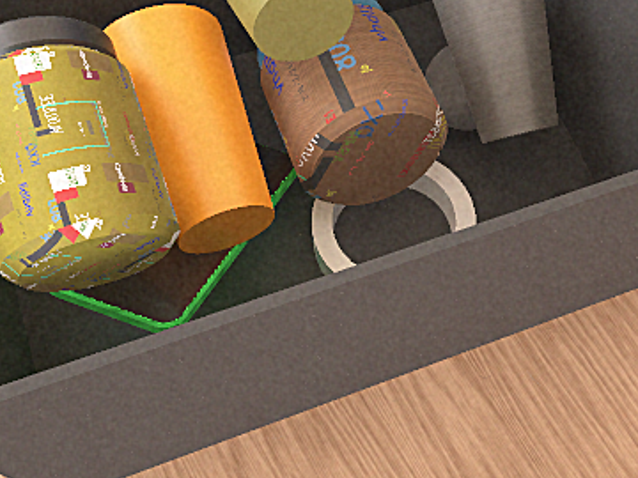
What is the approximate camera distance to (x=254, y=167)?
0.45 m

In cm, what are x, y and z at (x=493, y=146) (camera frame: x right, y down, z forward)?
(11.8, -6.2, 57.3)

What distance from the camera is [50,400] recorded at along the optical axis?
0.35 metres

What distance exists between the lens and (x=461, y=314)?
17.50 inches

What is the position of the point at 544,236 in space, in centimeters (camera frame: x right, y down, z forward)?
(10.4, -0.1, 38.6)

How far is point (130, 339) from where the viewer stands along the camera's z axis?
0.52 metres

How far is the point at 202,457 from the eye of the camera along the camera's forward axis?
494 millimetres

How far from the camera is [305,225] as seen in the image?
55.2 centimetres

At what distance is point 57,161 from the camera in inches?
14.74

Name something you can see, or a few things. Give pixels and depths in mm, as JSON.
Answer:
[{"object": "jar", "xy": [357, 112], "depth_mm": 452}, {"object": "cup", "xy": [500, 45], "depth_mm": 478}]

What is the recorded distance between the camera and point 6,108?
383 millimetres
